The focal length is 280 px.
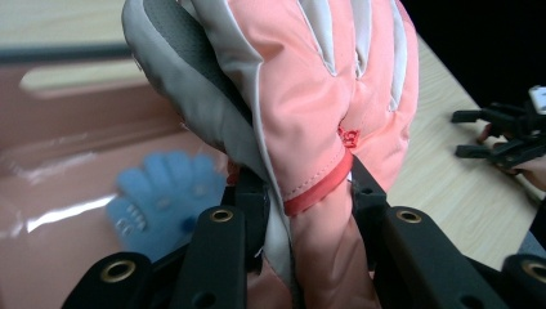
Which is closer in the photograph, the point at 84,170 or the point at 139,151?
the point at 84,170

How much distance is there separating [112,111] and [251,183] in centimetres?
19.0

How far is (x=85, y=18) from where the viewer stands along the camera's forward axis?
28.1 cm

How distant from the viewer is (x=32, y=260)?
0.18 m

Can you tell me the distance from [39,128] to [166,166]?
0.09 metres

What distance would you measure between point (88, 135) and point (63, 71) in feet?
0.23

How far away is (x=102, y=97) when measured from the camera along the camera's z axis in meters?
0.20

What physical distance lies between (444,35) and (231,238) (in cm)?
82.0

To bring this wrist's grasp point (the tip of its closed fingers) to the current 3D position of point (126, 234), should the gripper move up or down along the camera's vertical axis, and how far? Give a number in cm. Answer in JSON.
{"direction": "down", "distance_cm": 5.4}

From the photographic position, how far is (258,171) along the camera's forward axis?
86 mm

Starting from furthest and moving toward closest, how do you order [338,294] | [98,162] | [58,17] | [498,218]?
[498,218], [58,17], [98,162], [338,294]

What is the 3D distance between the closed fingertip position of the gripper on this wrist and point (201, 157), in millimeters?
166

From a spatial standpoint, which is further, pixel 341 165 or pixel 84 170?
pixel 84 170

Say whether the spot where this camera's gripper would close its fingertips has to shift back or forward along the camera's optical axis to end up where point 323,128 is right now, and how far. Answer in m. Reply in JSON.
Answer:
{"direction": "back", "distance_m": 0.035}

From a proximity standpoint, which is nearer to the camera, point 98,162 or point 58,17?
point 98,162

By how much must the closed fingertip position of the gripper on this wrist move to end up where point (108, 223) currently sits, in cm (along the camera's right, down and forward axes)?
(-13.4, 4.5, 9.7)

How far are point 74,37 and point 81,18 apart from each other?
28 millimetres

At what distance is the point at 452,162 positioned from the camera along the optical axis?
440 millimetres

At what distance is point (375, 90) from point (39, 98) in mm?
207

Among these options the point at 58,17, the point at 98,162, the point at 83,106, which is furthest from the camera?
the point at 58,17

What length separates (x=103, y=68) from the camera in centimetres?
26.4

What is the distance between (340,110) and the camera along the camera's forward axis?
8.4 cm

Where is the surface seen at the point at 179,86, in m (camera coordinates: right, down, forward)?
(-0.029, -0.021, 0.087)

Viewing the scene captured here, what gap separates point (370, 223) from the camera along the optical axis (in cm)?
7.6

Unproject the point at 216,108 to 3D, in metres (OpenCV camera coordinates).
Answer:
(-0.017, -0.014, 0.086)

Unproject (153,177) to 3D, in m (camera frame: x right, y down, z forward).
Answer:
(-0.101, 0.019, 0.237)

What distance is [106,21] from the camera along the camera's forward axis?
290 mm
